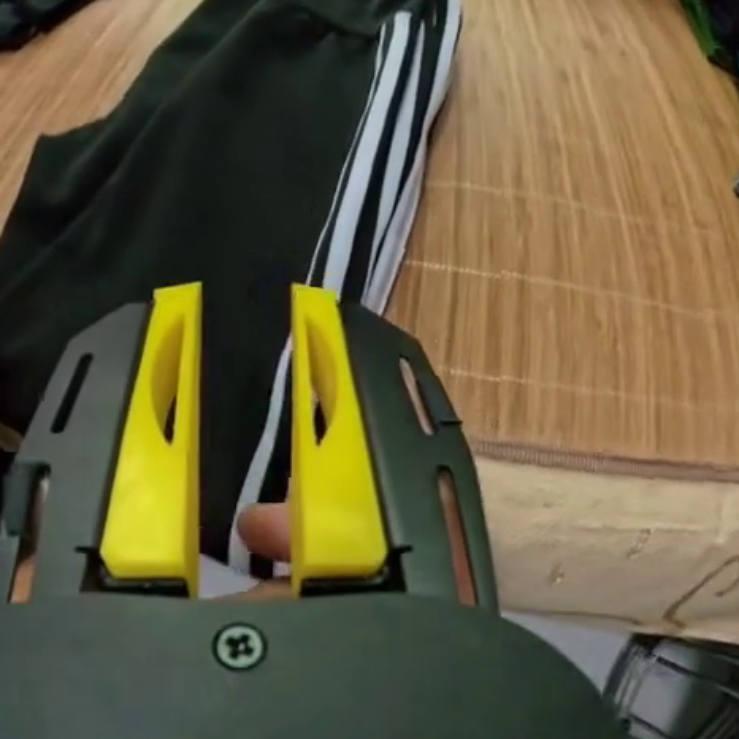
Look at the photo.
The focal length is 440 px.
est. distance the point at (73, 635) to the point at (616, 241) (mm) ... 339
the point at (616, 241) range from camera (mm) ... 282
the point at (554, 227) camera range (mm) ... 282
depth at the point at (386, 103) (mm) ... 240
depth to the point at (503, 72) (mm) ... 328
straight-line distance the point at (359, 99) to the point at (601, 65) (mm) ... 266
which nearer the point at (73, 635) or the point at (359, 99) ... point at (73, 635)
